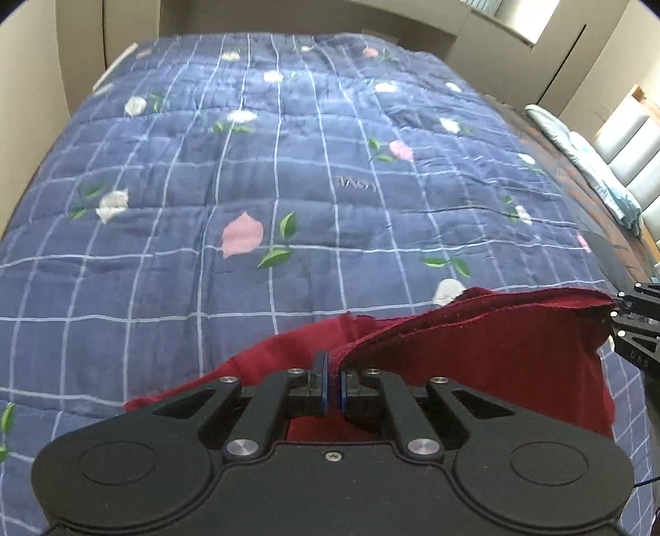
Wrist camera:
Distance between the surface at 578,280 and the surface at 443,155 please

12.5 inches.

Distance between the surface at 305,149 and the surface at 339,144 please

2.4 inches.

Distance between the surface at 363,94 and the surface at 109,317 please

23.7 inches.

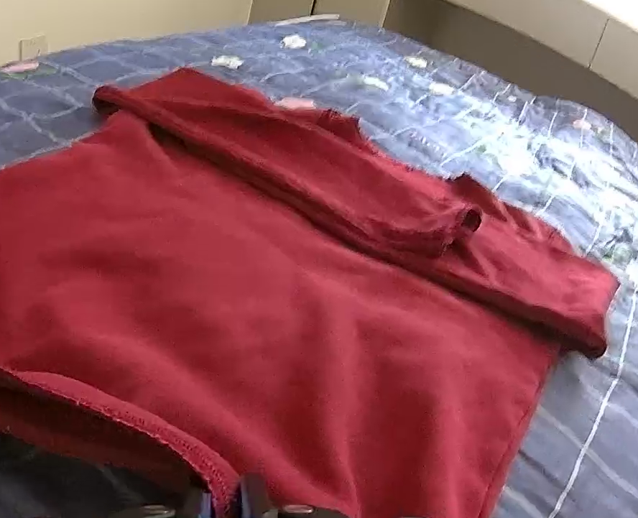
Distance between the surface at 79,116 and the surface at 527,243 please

17.4 inches.

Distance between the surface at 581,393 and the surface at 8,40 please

60.5 inches.

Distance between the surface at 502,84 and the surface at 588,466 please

43.7 inches.

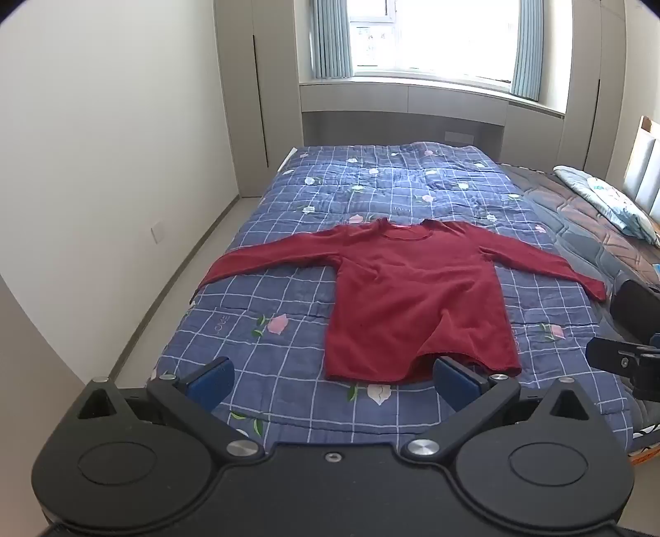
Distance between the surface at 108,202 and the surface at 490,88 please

108.3 inches.

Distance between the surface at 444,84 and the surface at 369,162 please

43.8 inches.

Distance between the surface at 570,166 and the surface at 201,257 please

106.7 inches.

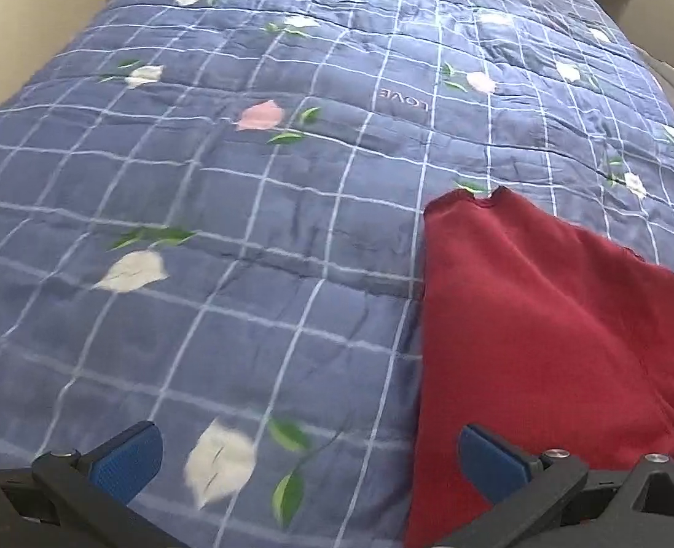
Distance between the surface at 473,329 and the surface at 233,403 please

6.4 inches.

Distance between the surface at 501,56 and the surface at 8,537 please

29.6 inches.

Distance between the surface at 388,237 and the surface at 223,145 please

7.0 inches.

